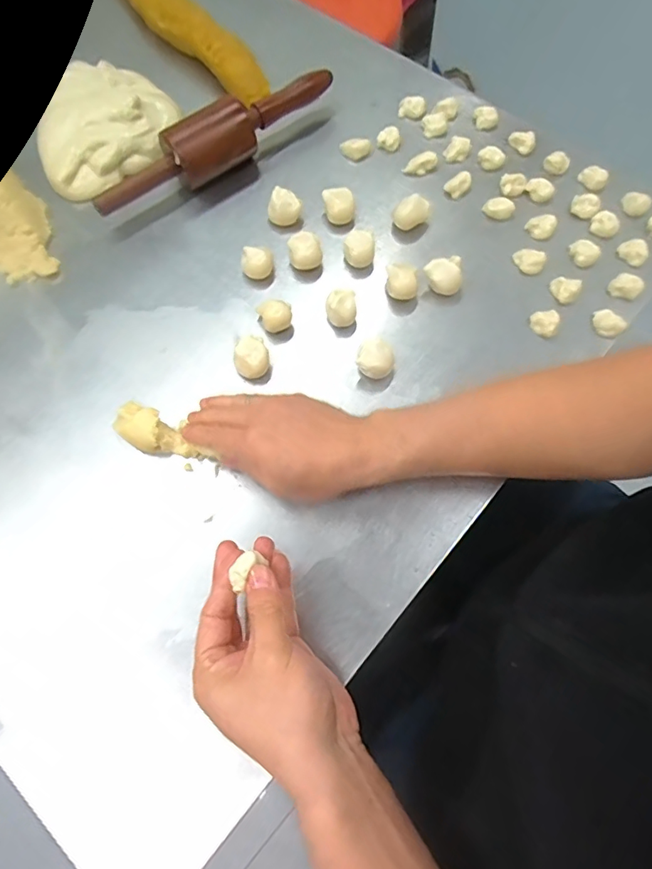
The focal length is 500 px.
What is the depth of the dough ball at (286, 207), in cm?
52.8
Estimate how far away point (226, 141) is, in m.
0.509
